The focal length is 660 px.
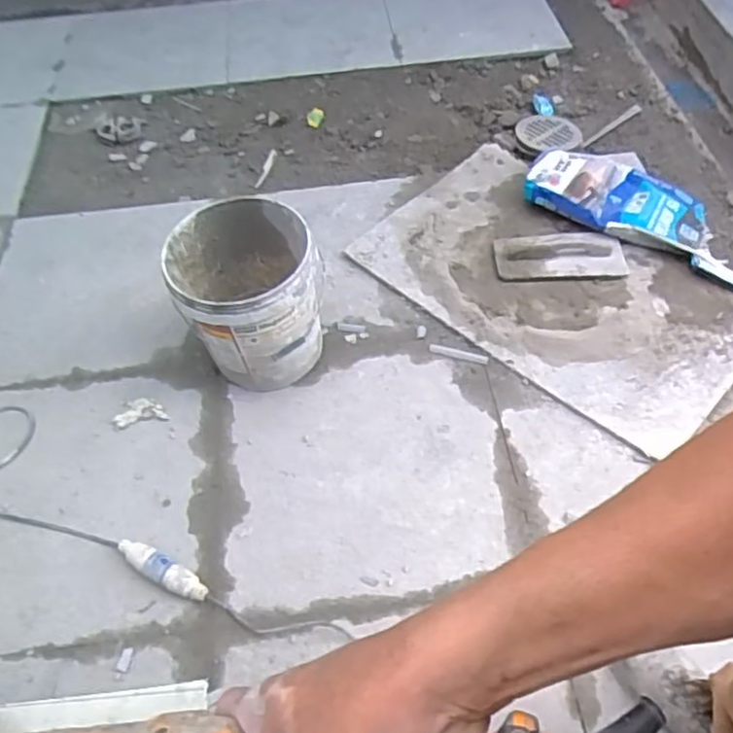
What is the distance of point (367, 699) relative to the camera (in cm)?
24.7

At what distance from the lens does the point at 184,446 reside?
1.352 m

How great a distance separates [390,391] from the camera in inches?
56.08

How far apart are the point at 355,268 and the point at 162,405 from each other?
562mm

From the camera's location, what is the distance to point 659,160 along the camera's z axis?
187.0 cm

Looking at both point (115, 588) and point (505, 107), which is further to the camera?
point (505, 107)

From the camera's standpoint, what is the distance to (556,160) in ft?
5.509

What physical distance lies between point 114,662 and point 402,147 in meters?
1.501

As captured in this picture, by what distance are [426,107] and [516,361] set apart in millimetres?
996

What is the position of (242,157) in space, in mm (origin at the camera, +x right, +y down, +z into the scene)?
(-361, -607, 1927)

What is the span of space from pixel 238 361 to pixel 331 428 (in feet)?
0.777

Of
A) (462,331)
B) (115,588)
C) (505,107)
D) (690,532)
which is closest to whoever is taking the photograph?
(690,532)

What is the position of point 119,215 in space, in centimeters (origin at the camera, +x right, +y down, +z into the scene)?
(-66.0, -40.3, 176.5)

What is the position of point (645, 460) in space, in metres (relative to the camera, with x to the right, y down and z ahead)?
(0.553, 0.186, 1.313)

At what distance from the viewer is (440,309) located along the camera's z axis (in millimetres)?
1523

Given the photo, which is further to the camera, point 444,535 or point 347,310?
point 347,310

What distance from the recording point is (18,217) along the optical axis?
1751 mm

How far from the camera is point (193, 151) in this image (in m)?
1.955

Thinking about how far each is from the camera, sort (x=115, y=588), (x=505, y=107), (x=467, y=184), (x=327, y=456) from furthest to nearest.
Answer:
(x=505, y=107) > (x=467, y=184) > (x=327, y=456) > (x=115, y=588)

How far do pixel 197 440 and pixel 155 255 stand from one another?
0.587 metres

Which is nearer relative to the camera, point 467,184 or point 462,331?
point 462,331

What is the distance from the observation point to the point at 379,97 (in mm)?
2070

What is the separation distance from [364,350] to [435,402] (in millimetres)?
207
